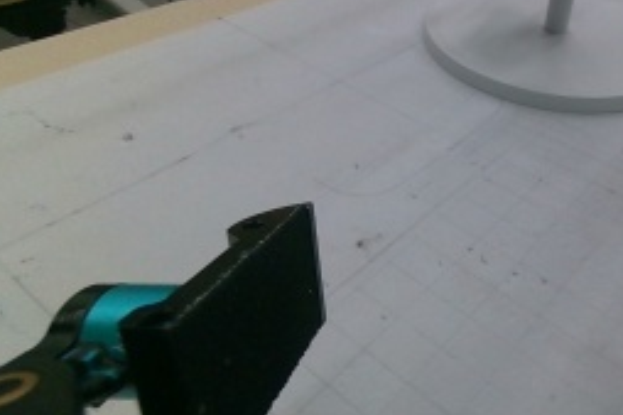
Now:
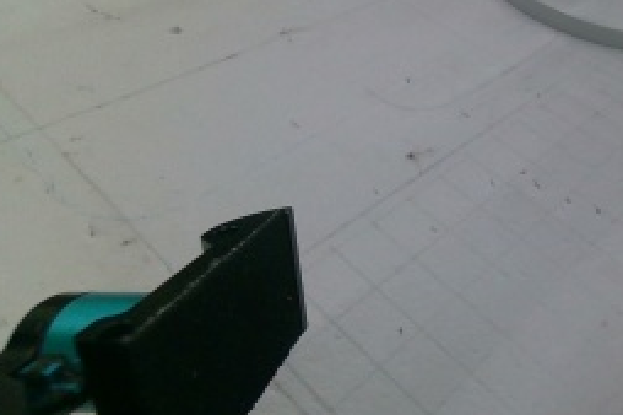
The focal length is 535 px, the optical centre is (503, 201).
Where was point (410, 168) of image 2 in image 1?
[360, 256]
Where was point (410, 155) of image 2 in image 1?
[360, 244]
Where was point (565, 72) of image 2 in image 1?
[509, 141]
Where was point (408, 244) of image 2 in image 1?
[358, 335]
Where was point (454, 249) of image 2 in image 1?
[404, 335]
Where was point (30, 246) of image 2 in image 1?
out of view
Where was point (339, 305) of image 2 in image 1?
[291, 407]
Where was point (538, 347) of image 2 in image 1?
out of view
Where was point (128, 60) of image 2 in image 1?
[81, 172]
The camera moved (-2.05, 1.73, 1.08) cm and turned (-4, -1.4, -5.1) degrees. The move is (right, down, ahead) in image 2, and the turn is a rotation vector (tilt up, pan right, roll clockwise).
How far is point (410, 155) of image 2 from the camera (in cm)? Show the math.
Match in image 1: (360, 244)
Lens distortion: small
Without the rotation = (360, 244) rotated by (4, 1.4, 5.1) degrees = (373, 194)
Disparity in y = 194 - 155 = 39 px
Pixels from centre = 194 - 201 = -7 px
Depth = (focal length · move down - pixels from centre · move ahead) / disparity = (535 · 1.73 - (-7) · 1.08) / 39 = (925.55 - (-7.56)) / 39 = 933.11 / 39 = 23.9 cm
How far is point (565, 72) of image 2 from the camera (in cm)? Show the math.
Match in image 1: (509, 141)
Lens distortion: small
Without the rotation = (509, 141) rotated by (4, 1.4, 5.1) degrees = (529, 104)
Disparity in x = 529 - 565 = -36 px
Pixels from centre = 529 - 503 = 26 px
Depth = (focal length · move right - pixels from centre · move ahead) / disparity = (535 · (-2.05) - 26 · 1.08) / (-36) = (-1096.75 - 28.08) / (-36) = -1124.83 / (-36) = 31.2 cm
